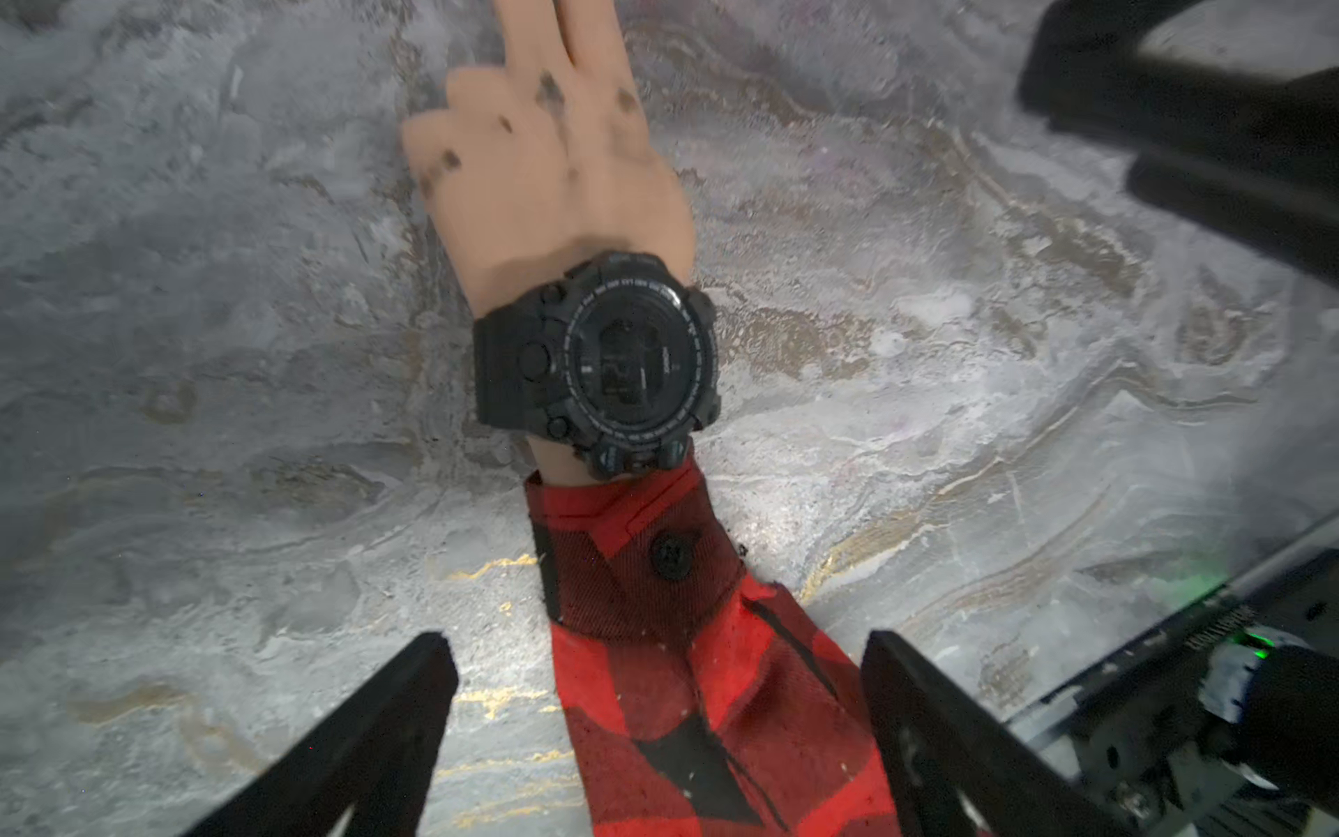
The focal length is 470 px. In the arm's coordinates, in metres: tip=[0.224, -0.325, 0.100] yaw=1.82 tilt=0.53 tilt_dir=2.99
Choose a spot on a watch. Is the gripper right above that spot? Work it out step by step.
Watch: pixel (597, 356)
Spot straight below the gripper: (634, 602)
Error right in the picture ~ -0.009 m
Error up in the picture ~ 0.060 m
Picture right, in the arm's axes = (cos(yaw), sin(yaw)) = (cos(1.82), sin(1.82)) = (-0.247, 0.969)
Picture up, in the arm's axes = (-sin(yaw), cos(yaw)) = (-0.969, -0.247)
Move = error right * picture right + error up * picture up = -0.009 * (-0.247, 0.969) + 0.060 * (-0.969, -0.247) = (-0.056, -0.024) m
Target = tip + move = (0.224, -0.325) + (-0.056, -0.024) = (0.168, -0.349) m
Distance to move = sqrt((-0.056)**2 + (-0.024)**2) = 0.061 m
Lined up (within 0.02 m)? 0.061 >= 0.02, so no
